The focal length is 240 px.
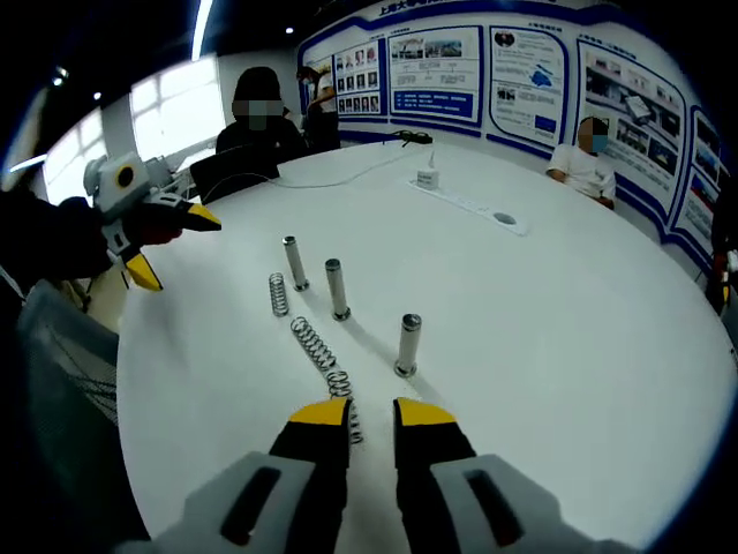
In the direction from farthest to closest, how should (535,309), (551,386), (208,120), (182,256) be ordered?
(208,120)
(182,256)
(535,309)
(551,386)

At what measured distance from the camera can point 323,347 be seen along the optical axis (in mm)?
185

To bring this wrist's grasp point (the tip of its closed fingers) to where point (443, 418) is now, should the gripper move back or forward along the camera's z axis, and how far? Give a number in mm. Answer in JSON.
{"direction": "back", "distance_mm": 46}

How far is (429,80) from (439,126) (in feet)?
1.735

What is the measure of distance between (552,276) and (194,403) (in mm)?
406

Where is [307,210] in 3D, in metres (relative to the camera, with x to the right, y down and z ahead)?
(-0.111, -0.127, 0.388)

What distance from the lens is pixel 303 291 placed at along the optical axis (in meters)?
0.241

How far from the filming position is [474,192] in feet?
1.469

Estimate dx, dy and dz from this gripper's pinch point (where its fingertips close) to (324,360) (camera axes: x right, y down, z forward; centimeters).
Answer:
(-4.1, -0.4, 5.3)

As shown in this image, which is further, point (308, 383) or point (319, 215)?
point (319, 215)

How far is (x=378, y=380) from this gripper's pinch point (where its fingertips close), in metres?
0.043

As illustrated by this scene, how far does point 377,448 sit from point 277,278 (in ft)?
0.614

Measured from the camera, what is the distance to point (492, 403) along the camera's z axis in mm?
147

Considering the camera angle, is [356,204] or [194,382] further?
[356,204]

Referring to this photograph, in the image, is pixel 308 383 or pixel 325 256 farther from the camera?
pixel 325 256

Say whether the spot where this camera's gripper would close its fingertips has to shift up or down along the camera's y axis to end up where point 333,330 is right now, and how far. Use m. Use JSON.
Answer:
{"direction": "up", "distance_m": 0.023}

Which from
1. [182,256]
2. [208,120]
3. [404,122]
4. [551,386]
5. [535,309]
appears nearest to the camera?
[551,386]

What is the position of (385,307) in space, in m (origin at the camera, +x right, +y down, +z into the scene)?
(0.011, 0.020, 0.222)

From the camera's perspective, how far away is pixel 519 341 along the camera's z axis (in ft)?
0.607

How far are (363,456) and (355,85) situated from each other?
368.5 cm

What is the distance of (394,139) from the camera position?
254.6cm

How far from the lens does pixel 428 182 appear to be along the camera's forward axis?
0.428m

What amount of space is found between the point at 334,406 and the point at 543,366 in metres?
0.175

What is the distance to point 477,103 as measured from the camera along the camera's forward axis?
153.9cm

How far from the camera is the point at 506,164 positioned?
2.329 ft

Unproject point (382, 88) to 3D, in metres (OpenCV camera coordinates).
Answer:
(0.109, -2.361, 2.206)

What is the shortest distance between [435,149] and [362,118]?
2.669m
